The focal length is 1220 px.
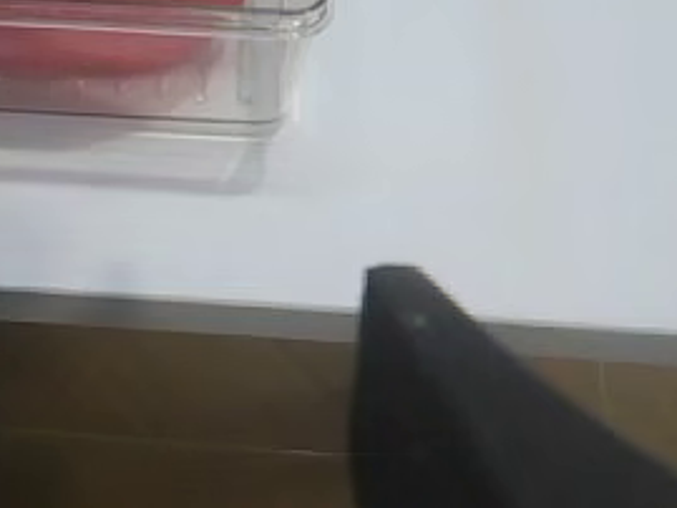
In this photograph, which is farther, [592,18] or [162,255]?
[592,18]

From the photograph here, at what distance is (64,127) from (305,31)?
7.0 cm

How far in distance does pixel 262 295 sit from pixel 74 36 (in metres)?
0.075

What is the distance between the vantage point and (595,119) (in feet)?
1.085

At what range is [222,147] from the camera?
0.310 meters

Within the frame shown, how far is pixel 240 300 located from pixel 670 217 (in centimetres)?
11.0

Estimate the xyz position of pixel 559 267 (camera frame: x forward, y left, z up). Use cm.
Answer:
(30.8, -5.3, -0.3)

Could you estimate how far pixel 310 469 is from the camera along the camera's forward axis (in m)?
1.109

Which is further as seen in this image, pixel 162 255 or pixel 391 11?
pixel 391 11

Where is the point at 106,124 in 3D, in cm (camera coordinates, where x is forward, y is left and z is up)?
(30.6, 5.8, 3.2)

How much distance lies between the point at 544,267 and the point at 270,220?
6.6cm

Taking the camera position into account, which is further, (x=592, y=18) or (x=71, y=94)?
(x=592, y=18)

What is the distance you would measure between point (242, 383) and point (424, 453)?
1.041 metres

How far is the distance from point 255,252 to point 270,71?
45 millimetres

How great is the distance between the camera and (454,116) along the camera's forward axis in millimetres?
325

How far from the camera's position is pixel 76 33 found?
27.2cm

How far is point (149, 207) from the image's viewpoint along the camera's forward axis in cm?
29.8

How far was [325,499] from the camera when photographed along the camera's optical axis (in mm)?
1100

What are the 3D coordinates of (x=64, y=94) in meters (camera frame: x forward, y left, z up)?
(0.297, 0.067, 0.039)

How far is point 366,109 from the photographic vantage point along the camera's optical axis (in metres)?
0.322

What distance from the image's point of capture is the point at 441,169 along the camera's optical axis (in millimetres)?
316
